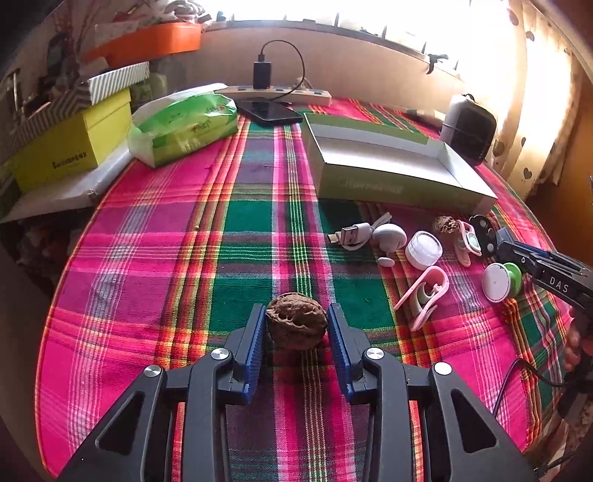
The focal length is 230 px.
Q1. Rebuilding this photo as paper cutout layers, should the power strip be placed behind the brown walnut?
Options: no | yes
A1. yes

Q2. If the arm slides the brown walnut to the left in the image, does that move it away from or toward the green tissue pack?
Options: away from | toward
A2. toward

Q3. Panning which way, right or left, would be sensible if you want the green tissue pack centred in the shot?
Options: right | left
A3. left

Q4. If the gripper ignored the item closer to the image's top edge, which of the dark phone or the brown walnut would it pick?
Options: the brown walnut | the dark phone
A4. the brown walnut

Q5. Suppose we store range-from-camera for the green tissue pack and the power strip. Which gets the minimum of the two ranges, the power strip or the green tissue pack?
Options: the green tissue pack | the power strip
A5. the green tissue pack

Q6. If you moved each item into the custom-cut foam slot meant for the other, which would refuse to go in, the brown walnut or the green tissue pack?
Options: the brown walnut | the green tissue pack
A6. the green tissue pack

